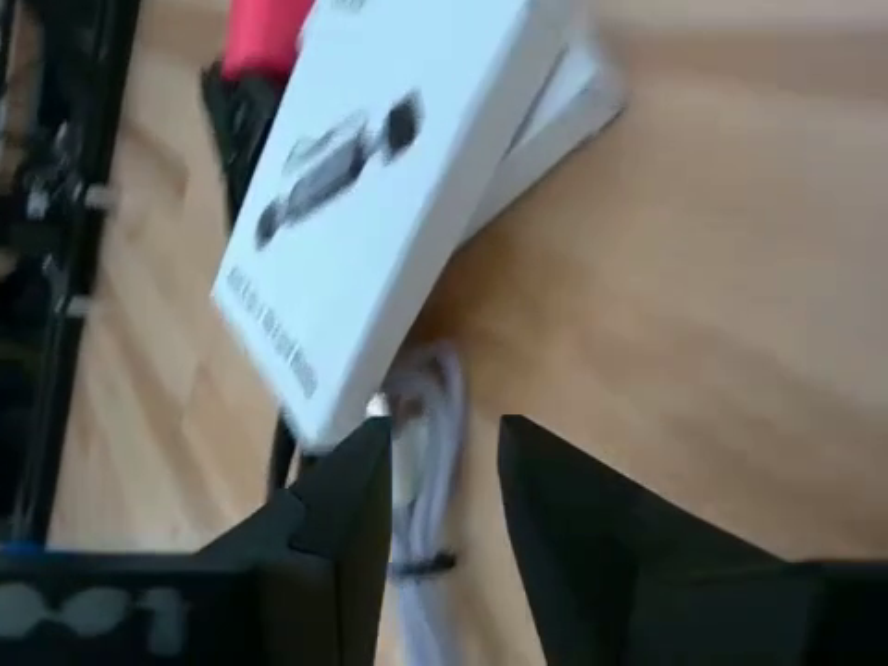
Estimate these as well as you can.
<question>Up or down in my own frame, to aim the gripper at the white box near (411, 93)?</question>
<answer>Up.</answer>
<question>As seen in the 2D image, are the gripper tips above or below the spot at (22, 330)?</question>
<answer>Below.</answer>
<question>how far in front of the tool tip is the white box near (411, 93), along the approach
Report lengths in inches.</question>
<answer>2.2 in.</answer>
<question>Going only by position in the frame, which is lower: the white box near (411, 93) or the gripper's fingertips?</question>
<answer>The gripper's fingertips.</answer>
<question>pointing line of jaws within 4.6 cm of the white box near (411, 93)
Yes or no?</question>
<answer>No.</answer>
